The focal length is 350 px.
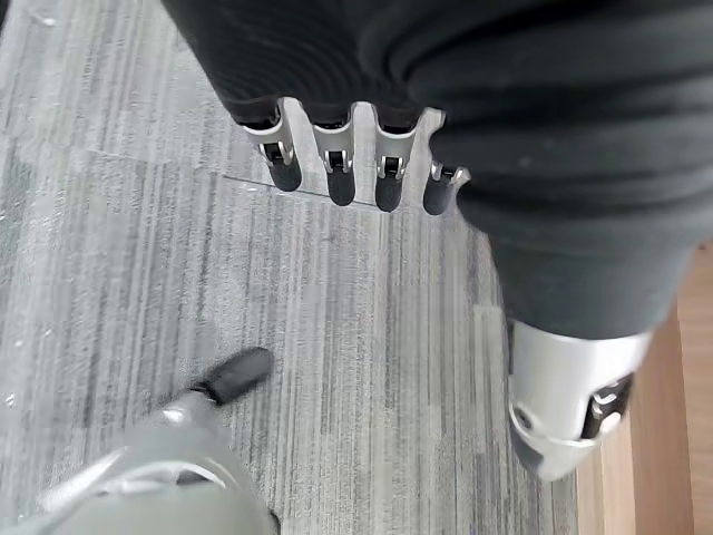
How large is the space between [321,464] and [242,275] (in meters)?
0.321

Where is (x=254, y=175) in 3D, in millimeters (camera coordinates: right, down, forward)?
(-179, -183, 571)

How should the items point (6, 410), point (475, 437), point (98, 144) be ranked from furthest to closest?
point (475, 437)
point (98, 144)
point (6, 410)

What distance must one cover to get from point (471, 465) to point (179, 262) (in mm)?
603

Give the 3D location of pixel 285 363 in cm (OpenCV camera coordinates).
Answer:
(-12.4, 12.1, 55.3)

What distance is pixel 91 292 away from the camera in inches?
18.86

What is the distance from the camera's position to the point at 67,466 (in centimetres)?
44.7

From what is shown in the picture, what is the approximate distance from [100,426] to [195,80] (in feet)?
1.724

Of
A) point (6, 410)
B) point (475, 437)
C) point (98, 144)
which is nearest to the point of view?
point (6, 410)

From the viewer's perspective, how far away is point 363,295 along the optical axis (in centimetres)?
61.0

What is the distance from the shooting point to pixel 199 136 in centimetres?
54.8

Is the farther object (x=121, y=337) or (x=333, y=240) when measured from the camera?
(x=333, y=240)

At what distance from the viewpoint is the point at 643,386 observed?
727 mm

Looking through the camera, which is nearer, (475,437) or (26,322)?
(26,322)

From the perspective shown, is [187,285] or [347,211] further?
[347,211]

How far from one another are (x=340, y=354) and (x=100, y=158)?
0.456 meters

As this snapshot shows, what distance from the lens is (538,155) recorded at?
4.6 cm

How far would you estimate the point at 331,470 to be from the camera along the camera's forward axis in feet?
1.819

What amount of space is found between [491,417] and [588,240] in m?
0.701

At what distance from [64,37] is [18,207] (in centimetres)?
26.2

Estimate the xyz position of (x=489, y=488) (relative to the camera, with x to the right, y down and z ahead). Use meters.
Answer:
(0.231, 0.370, 0.644)

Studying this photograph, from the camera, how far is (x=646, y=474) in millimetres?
704

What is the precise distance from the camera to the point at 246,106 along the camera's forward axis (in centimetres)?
8.7
